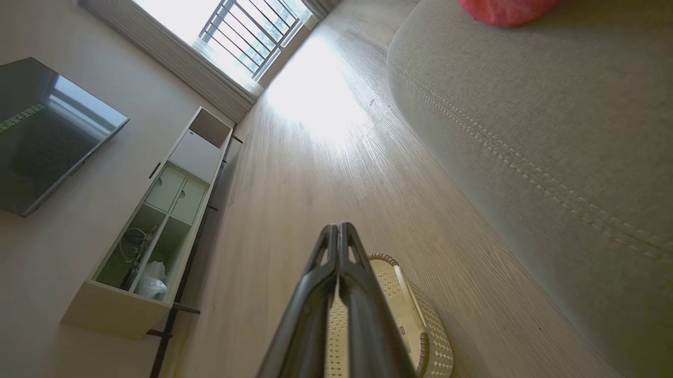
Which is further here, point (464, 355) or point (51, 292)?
point (51, 292)

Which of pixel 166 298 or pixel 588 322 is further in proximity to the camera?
pixel 166 298

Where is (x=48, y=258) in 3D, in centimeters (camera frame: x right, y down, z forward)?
(-140.4, 33.0, 121.7)

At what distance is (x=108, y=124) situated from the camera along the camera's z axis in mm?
1870

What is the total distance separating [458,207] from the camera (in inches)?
22.77

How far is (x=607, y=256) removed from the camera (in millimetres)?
129

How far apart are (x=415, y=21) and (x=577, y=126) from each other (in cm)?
30.4

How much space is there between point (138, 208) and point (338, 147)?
114.1cm

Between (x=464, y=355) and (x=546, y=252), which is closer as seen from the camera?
(x=546, y=252)

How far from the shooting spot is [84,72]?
6.932 feet

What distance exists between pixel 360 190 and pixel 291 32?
10.351 feet

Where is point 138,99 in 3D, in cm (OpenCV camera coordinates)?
(-185.6, -85.5, 240.9)

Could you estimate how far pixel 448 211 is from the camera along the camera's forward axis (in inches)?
23.24

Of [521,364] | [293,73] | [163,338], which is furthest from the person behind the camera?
[293,73]

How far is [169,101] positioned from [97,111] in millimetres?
961

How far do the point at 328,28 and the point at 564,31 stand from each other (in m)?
2.818

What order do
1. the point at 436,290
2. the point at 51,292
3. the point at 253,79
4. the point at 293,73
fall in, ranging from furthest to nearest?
the point at 253,79, the point at 293,73, the point at 51,292, the point at 436,290

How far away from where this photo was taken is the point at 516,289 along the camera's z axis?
0.423 m

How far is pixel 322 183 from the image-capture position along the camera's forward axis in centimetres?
108.0

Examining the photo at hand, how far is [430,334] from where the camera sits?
37.6 cm

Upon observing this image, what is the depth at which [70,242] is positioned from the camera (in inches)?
52.31

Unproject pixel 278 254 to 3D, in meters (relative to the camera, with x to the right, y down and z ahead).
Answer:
(-0.224, 0.257, 1.037)

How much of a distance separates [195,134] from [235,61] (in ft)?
5.612
